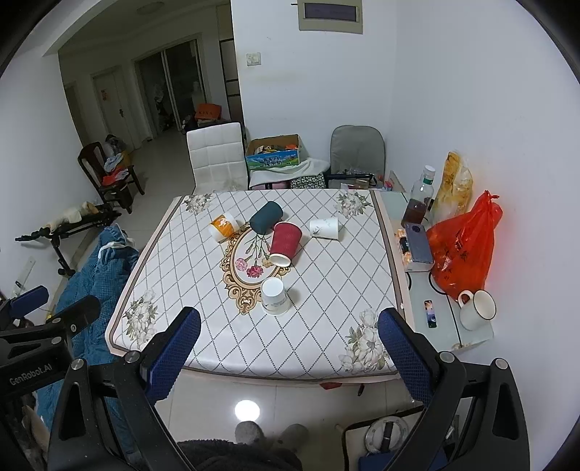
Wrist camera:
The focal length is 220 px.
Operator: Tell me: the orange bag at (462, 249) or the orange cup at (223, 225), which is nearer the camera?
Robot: The orange bag
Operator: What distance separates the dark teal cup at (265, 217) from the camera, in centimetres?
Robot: 74.6 cm
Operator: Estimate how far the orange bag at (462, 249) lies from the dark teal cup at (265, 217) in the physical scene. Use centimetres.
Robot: 63.0 cm
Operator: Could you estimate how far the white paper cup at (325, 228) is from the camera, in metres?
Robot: 0.738 m
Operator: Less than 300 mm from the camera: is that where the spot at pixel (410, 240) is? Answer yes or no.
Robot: No
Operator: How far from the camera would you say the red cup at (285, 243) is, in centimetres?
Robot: 67.4 cm
